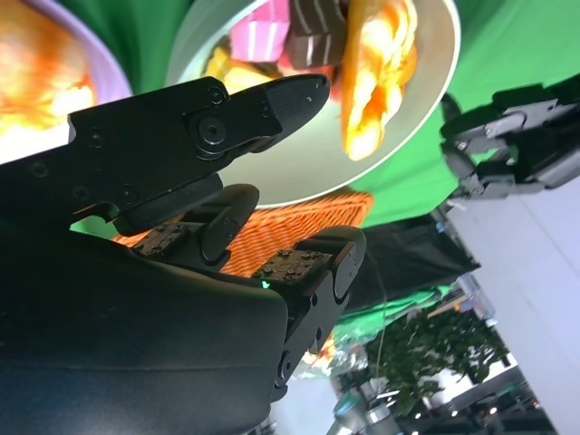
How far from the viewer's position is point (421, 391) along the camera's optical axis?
3.898 metres

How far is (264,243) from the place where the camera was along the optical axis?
0.508 m

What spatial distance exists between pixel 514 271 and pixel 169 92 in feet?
9.053

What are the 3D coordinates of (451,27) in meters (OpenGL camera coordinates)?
(0.097, 0.118, -0.217)

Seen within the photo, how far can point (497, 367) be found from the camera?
4339 millimetres

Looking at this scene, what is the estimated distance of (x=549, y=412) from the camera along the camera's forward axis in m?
2.277

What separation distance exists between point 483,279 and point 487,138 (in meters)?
2.625

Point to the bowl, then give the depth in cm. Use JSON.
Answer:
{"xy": [362, 172], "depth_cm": 32.6}

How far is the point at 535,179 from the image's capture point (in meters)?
0.303

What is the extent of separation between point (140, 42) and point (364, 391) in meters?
1.145

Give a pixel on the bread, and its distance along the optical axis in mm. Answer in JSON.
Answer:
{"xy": [375, 73], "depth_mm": 214}

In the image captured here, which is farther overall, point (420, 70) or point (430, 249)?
point (430, 249)

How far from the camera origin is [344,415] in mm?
1437

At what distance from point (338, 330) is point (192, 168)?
989mm

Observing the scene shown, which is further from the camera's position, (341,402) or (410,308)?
(341,402)

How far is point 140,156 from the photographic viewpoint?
7.2 cm

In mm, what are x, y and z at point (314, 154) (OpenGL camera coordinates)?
(17, 59, -332)

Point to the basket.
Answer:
(299,223)

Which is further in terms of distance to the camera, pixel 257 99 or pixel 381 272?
pixel 381 272

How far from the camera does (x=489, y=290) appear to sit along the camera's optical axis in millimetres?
2542
